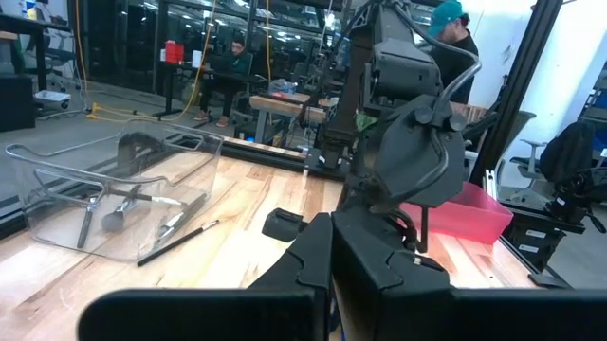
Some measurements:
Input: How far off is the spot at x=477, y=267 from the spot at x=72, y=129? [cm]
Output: 410 cm.
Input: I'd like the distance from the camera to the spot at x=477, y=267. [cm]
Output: 52 cm.
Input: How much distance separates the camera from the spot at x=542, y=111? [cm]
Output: 364 cm.
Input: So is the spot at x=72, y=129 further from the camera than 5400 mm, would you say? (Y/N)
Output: N.
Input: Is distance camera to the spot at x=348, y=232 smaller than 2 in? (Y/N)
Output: N.
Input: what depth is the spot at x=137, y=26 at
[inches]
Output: 168 in.
